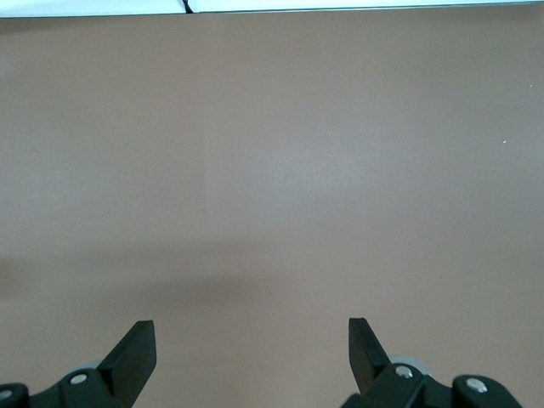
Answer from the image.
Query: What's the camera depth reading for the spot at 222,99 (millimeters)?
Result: 627 millimeters.
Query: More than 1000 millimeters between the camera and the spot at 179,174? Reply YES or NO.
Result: NO.
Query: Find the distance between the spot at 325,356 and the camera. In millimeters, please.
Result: 636 millimeters.
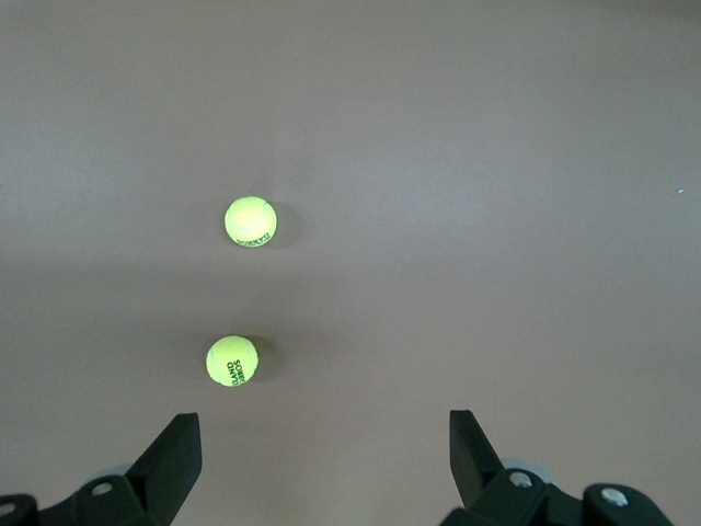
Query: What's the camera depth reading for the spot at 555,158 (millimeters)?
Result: 601 millimeters.
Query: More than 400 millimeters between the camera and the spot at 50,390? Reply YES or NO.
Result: YES.
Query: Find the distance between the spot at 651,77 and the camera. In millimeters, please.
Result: 595 millimeters.
